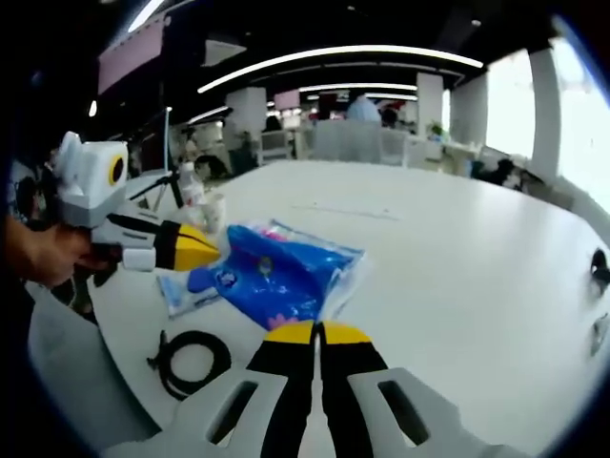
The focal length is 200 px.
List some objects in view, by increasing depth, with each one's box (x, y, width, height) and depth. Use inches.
- white blue packet: [157, 273, 63, 46]; 10.5 in
- white cup: [201, 194, 25, 40]; 17.1 in
- clear plastic bottle: [178, 162, 28, 44]; 17.7 in
- white chair: [381, 129, 27, 37]; 74.5 in
- green potted plant: [427, 121, 16, 20]; 102.8 in
- white chair: [257, 131, 35, 35]; 109.9 in

